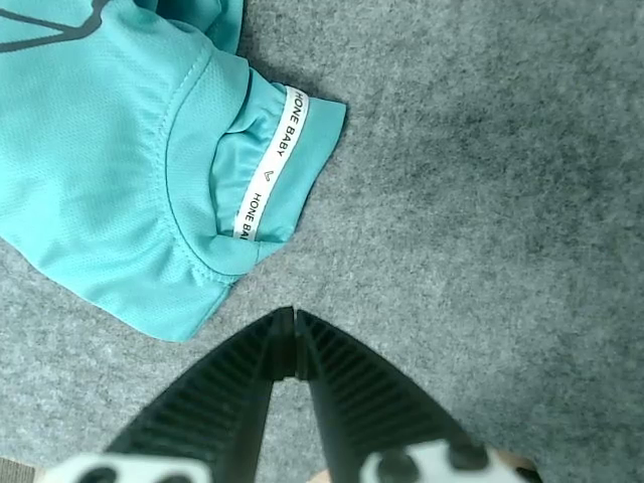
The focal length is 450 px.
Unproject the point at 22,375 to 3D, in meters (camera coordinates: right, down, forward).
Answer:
(-0.160, 0.071, 0.243)

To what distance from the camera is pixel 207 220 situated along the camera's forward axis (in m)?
0.196

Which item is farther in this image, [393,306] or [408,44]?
[393,306]

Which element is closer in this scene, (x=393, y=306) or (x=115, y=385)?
(x=393, y=306)

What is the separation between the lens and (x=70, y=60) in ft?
0.555

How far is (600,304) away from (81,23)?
24.5 centimetres

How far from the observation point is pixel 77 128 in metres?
0.177

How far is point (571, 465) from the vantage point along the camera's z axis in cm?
22.8

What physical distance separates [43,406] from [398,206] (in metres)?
0.217

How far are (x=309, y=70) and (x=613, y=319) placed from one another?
0.180 m

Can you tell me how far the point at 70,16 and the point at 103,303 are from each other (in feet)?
0.375

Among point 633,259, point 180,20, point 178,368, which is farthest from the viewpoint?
point 178,368

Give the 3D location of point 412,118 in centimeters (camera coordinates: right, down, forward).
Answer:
(4.0, -5.5, 20.0)

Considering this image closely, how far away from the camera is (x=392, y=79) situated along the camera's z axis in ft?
0.649

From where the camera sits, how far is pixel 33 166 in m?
0.177

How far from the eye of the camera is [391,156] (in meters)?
0.204

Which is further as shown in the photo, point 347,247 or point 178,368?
point 178,368

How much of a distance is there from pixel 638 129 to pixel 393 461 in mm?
191

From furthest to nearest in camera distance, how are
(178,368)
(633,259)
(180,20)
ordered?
(178,368) > (633,259) > (180,20)

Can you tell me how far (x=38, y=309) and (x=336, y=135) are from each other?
17.7cm

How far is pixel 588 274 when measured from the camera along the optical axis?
0.208 meters

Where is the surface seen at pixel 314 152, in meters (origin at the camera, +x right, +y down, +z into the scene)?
(-0.003, -0.038, 0.193)

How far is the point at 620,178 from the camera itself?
0.652ft
